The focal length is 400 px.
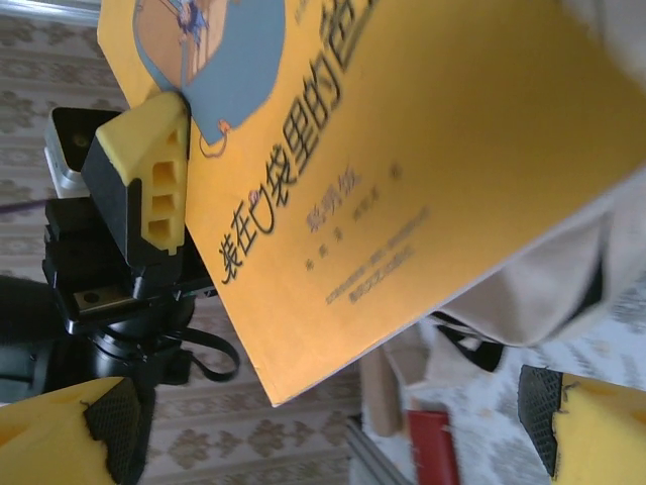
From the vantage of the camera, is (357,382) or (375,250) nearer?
(375,250)

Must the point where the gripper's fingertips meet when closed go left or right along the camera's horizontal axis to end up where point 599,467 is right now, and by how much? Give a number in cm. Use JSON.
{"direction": "right", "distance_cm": 4.8}

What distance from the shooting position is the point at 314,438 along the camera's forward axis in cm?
73.8

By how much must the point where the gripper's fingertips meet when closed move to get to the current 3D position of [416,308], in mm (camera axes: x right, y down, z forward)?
(20, -20, 1)

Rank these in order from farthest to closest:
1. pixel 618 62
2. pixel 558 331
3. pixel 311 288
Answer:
pixel 558 331, pixel 311 288, pixel 618 62

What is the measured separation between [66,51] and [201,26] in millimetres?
682

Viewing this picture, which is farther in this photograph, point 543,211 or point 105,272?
point 105,272

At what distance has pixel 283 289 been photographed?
131mm

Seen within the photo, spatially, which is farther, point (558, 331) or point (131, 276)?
point (558, 331)

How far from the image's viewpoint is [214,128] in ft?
0.472

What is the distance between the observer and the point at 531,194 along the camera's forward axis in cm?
7.2

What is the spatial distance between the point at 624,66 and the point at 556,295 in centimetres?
22.8

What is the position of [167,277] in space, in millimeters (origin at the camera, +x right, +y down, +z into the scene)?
(-72, 16, 178)

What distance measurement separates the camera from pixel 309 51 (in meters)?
0.105

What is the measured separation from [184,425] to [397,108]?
0.728 m

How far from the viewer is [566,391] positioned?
0.258 ft

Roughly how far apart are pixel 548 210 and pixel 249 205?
0.308 feet

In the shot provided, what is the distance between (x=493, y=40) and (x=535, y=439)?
0.086m

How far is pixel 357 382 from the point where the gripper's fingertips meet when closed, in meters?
0.717

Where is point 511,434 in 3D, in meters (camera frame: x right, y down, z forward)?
(0.164, 0.171, 0.346)

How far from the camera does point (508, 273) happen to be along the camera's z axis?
0.304 meters

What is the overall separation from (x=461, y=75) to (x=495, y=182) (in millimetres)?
22

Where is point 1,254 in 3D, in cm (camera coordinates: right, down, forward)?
(-49.4, 1.8, 59.3)

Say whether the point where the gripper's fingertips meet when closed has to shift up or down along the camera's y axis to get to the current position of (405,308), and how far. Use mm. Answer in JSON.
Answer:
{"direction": "up", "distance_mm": 19}

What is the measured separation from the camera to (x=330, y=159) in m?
0.106

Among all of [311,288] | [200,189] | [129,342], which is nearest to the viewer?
[311,288]

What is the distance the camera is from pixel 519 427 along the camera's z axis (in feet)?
1.108
